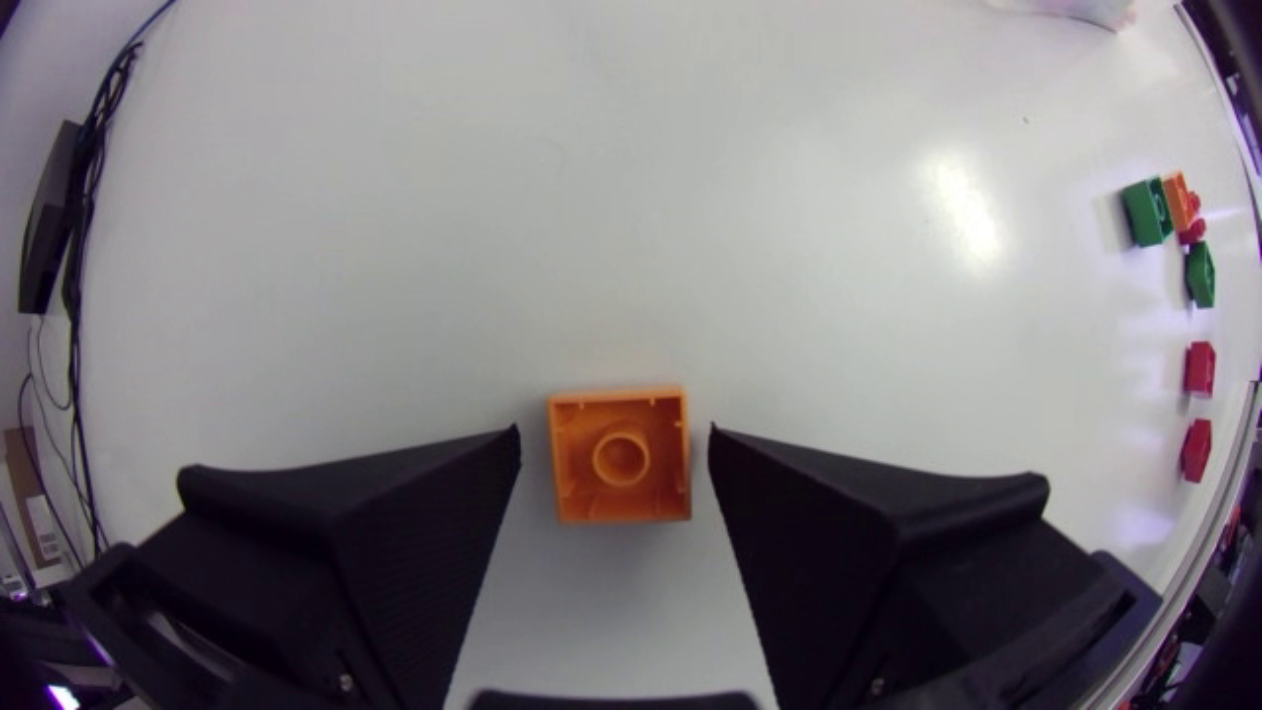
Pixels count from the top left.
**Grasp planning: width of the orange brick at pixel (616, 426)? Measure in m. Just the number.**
0.034

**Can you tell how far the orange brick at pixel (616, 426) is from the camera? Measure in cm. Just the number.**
11.0

